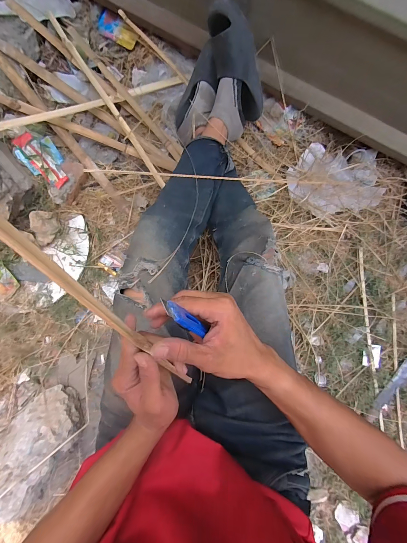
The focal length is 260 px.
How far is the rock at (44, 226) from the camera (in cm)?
75.1
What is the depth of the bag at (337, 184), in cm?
79.3
